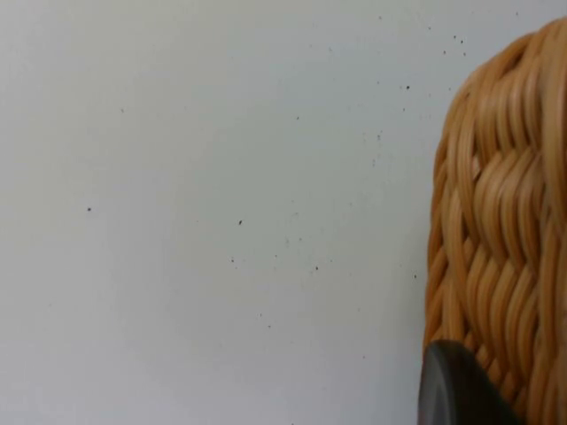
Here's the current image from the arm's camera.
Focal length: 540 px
### Is point column 312, row 169 nearer to the camera than point column 7, row 37, or the other way round?
Point column 7, row 37 is closest.

### What distance separates point column 341, row 76 from point column 7, row 37? Measure in centimeters.
I'd say 11 centimetres.

### Give me the range from the camera to point column 26, row 197. Measure in centimeters.
Point column 26, row 197 sits about 17 centimetres away.

### What distance separates point column 299, row 271 from the camera? Measure in centimeters.
Depth: 21 centimetres.

### Report the depth value at point column 386, row 273. Measure in centimeters.
It's 23 centimetres away.

